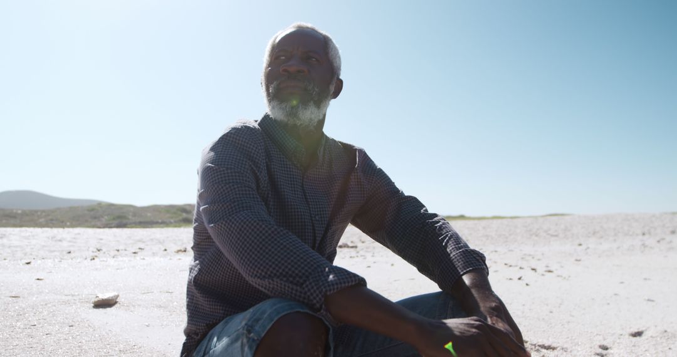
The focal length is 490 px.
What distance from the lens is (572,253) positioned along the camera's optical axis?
980 centimetres

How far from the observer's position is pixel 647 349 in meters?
3.29

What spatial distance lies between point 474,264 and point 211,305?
43.5 inches

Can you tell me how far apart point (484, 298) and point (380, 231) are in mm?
695

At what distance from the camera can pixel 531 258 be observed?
8.77 m

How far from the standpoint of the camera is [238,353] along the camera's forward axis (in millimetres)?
1468

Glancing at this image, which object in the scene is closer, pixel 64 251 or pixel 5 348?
pixel 5 348

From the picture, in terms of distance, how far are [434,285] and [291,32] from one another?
12.6 feet

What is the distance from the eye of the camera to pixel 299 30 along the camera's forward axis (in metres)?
2.44

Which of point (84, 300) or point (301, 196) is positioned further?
point (84, 300)

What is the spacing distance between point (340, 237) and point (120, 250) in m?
7.33

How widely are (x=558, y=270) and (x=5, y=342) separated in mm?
6698

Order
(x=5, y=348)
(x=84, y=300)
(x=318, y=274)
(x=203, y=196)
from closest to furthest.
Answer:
(x=318, y=274), (x=203, y=196), (x=5, y=348), (x=84, y=300)

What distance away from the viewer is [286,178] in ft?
6.77

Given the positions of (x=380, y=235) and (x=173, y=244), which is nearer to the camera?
(x=380, y=235)

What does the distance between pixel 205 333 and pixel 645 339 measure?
10.6 feet

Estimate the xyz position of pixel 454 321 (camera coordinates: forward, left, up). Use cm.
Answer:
(155, -37, -45)

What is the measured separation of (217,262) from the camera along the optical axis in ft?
5.88

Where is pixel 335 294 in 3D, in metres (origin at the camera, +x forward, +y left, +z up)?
(1.49, 0.01, -0.35)

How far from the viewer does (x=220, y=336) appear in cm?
160

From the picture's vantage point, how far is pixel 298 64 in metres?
2.37

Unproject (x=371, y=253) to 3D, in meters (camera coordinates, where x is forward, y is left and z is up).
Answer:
(9.25, -0.62, -1.43)

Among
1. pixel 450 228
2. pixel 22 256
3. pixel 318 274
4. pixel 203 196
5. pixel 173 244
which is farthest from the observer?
pixel 173 244
